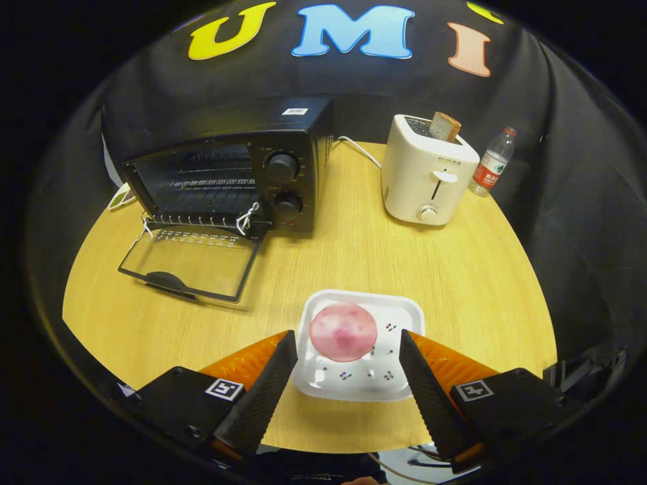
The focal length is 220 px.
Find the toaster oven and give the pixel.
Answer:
(220, 172)

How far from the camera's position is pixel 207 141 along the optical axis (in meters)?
0.206

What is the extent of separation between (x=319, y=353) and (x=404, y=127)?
39.7 centimetres

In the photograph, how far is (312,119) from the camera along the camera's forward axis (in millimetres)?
220

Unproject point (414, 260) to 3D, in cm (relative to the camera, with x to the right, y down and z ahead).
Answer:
(13.7, 3.1, 30.7)

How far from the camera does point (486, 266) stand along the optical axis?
11.50 inches

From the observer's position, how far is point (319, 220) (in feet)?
1.195

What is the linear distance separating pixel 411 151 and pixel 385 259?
0.187 meters

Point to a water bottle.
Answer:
[493, 164]

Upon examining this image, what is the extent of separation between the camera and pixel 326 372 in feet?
0.645

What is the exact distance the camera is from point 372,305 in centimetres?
25.0

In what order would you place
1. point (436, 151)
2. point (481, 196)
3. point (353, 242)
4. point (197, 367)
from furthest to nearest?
point (481, 196) → point (353, 242) → point (436, 151) → point (197, 367)

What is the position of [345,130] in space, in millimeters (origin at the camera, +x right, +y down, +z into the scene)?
(56, -407, 597)

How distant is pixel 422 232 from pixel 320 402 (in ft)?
1.090

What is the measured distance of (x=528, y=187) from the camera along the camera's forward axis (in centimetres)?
53.1

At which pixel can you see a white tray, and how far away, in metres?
[403, 310], 0.243 metres

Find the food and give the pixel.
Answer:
(342, 331)

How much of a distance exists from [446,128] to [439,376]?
399 mm

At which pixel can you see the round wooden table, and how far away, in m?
(348,256), 0.315 m

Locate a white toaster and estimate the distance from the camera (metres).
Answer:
[426,178], 0.282 metres

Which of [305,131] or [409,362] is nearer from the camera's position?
[409,362]

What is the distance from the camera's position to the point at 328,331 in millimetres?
226

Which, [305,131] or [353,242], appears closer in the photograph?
[305,131]
